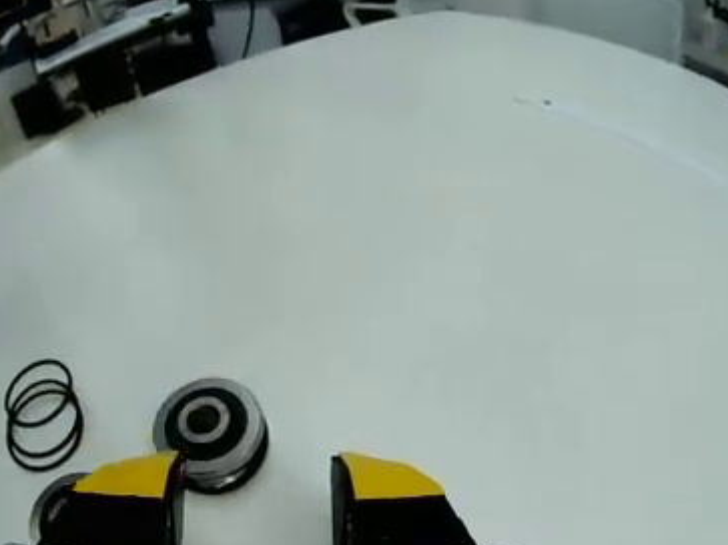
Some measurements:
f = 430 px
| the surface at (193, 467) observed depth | 0.126 meters |
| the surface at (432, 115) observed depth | 0.387 meters |
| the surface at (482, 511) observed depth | 0.132 meters |
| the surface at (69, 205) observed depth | 0.297 meters |
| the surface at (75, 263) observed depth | 0.237 meters |
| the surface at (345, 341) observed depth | 0.192 meters |
